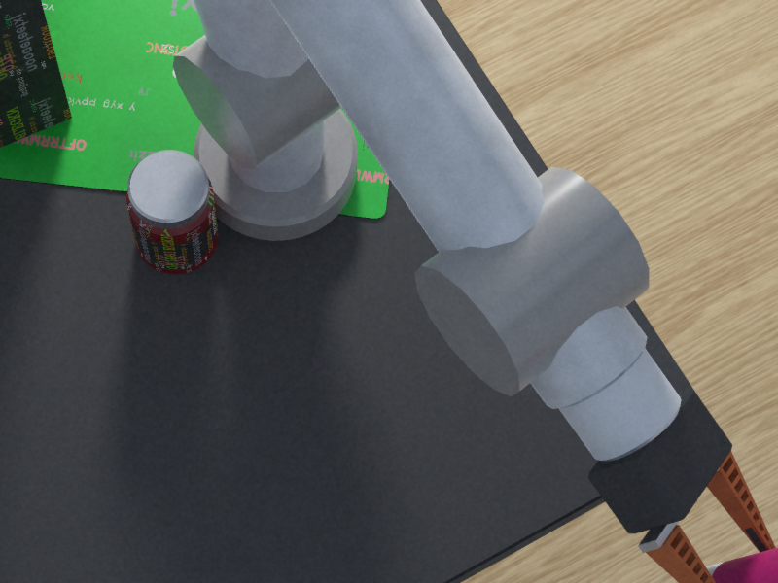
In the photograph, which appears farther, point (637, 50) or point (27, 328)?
point (637, 50)

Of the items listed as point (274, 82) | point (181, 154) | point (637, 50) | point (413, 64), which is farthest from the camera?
point (637, 50)

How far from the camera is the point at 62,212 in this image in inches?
55.43

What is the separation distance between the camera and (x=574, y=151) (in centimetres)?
232.6

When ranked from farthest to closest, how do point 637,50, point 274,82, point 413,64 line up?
point 637,50
point 274,82
point 413,64

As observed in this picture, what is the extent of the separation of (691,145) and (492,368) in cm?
131.9

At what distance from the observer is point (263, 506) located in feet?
4.348

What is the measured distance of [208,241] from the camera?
53.67 inches

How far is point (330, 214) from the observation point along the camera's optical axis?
4.573ft

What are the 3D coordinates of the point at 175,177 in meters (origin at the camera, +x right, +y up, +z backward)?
(-0.156, 0.084, -1.313)

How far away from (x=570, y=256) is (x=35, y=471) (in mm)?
487

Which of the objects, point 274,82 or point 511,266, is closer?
point 511,266

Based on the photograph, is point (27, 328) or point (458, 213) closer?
point (458, 213)

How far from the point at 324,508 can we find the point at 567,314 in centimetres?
34.7

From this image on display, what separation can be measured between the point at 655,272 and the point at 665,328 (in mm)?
77

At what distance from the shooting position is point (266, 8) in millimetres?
1179

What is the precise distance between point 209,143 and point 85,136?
4.32 inches

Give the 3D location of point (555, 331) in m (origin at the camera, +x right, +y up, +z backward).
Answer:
(0.098, -0.024, -1.052)

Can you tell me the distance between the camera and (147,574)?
4.273ft

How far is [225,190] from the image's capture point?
138.0cm

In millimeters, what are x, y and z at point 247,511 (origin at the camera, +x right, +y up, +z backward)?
(-105, -163, -1323)

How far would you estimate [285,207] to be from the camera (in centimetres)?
137.7

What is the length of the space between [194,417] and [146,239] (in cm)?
13.9
